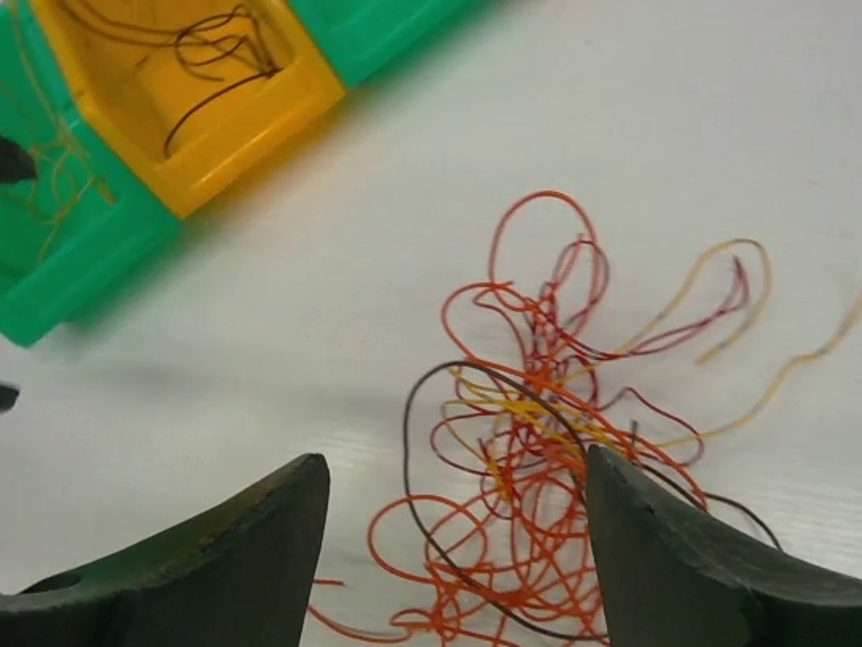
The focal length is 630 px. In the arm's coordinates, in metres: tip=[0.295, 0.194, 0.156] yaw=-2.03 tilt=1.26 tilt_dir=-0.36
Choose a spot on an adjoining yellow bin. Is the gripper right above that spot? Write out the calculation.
Adjoining yellow bin: at (194, 86)
Spot straight below the gripper: (558, 539)
Error right in the picture ≈ -0.223 m
Error up in the picture ≈ 0.302 m
Picture right, in the arm's axes = (cos(yaw), sin(yaw)) = (cos(-2.03), sin(-2.03)) = (-0.443, -0.896)
Picture up, in the arm's axes = (-sin(yaw), cos(yaw)) = (0.896, -0.443)
Move = error right · picture right + error up · picture up = -0.223 · (-0.443, -0.896) + 0.302 · (0.896, -0.443) = (0.369, 0.066) m
Target = tip + move = (0.295, 0.194) + (0.369, 0.066) = (0.664, 0.260) m
Distance to move = √(0.369² + 0.066²) = 0.375 m
Lined up (within 0.02 m)? 0.375 ≥ 0.02, so no
